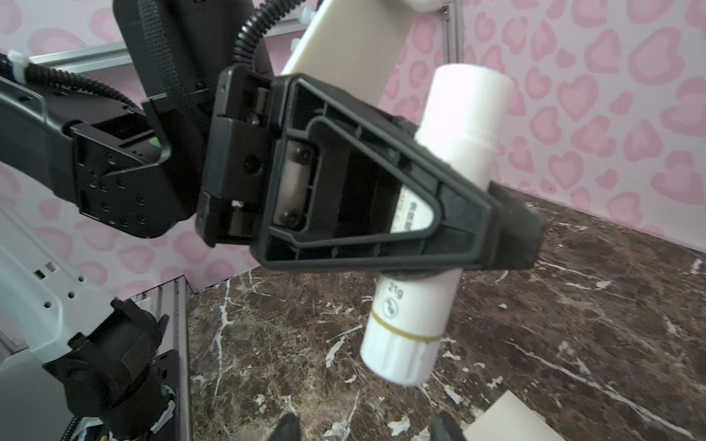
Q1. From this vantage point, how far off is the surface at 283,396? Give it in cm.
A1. Approximately 39.7 cm.

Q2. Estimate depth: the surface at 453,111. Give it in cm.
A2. Approximately 9.0 cm.

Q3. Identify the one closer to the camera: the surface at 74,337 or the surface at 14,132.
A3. The surface at 14,132.

